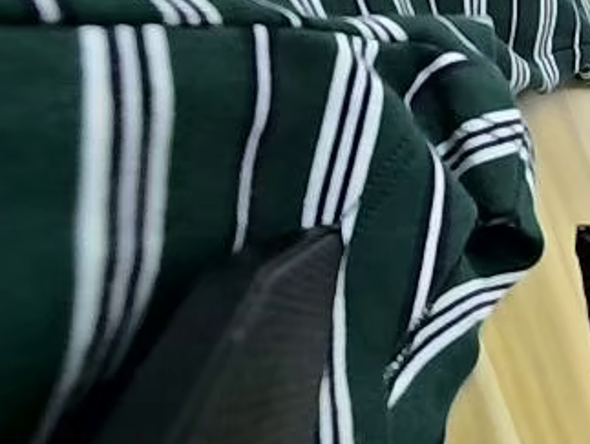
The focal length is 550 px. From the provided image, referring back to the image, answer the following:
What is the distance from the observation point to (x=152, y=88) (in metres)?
0.08

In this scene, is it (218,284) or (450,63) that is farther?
(450,63)

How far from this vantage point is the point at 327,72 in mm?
99

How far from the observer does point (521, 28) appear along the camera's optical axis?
223 mm

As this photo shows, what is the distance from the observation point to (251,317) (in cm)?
6.9

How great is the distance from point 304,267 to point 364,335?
0.106 ft

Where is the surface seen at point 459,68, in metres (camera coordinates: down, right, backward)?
(-0.041, 0.043, -0.140)

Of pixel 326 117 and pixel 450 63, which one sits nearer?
pixel 326 117

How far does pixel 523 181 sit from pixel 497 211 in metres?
0.01

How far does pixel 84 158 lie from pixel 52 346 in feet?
0.08

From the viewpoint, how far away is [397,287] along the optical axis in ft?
0.37

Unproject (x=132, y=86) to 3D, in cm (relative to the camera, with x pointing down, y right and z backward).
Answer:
(-1.9, -2.2, -8.2)

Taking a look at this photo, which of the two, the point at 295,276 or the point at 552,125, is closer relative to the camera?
the point at 295,276

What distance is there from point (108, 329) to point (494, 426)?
117mm

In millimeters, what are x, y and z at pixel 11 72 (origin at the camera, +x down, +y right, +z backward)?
(-19, -34, -76)

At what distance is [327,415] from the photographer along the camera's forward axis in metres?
0.10

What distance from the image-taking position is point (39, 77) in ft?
0.25

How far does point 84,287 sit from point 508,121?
0.11 meters

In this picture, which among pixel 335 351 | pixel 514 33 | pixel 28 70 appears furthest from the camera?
pixel 514 33

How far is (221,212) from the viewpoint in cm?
9.1

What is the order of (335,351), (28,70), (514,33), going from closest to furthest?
(28,70)
(335,351)
(514,33)

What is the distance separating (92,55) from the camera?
0.265 feet

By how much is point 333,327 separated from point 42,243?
5.0cm
